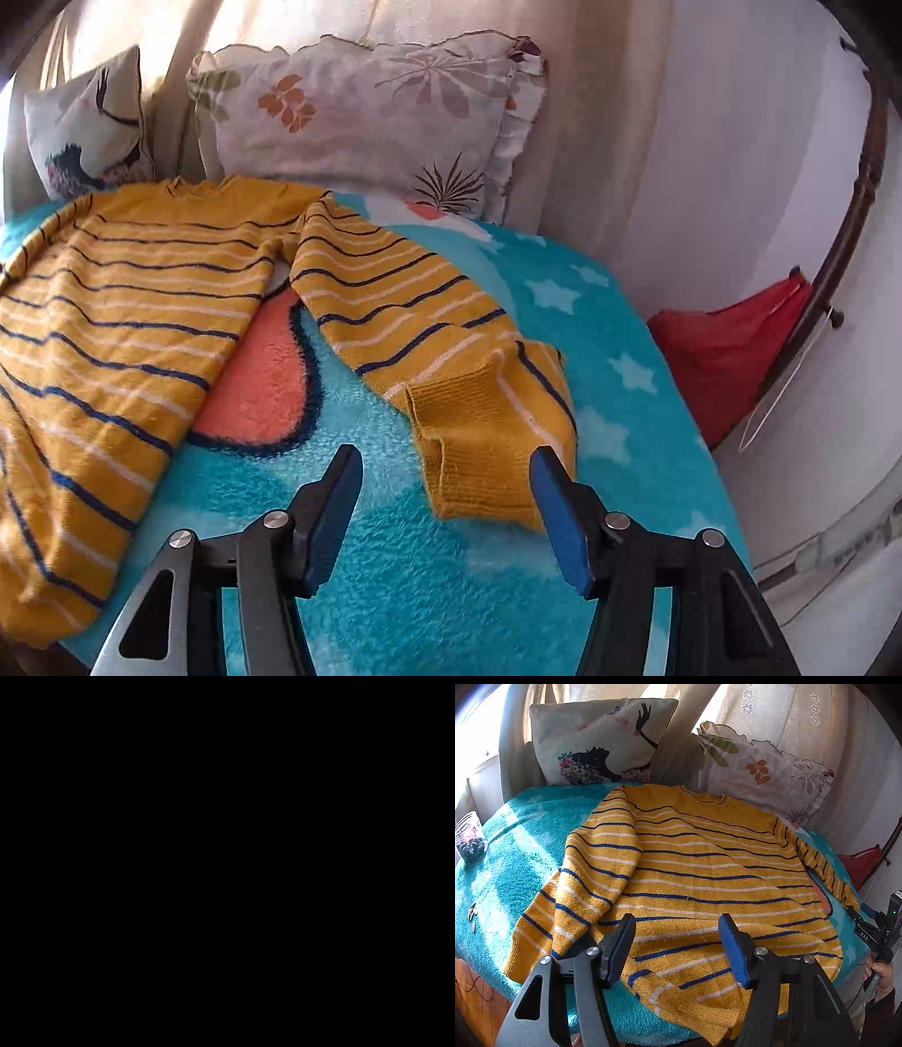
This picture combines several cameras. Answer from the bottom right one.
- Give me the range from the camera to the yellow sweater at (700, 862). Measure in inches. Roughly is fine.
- 10 inches
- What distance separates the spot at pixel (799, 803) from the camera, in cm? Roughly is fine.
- 44 centimeters
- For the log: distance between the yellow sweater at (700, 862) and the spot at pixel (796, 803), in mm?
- 462 millimeters
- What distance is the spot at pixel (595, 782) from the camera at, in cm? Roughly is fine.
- 39 centimeters
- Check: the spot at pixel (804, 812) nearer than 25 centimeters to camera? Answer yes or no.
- no
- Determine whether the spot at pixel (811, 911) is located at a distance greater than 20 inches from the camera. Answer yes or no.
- no
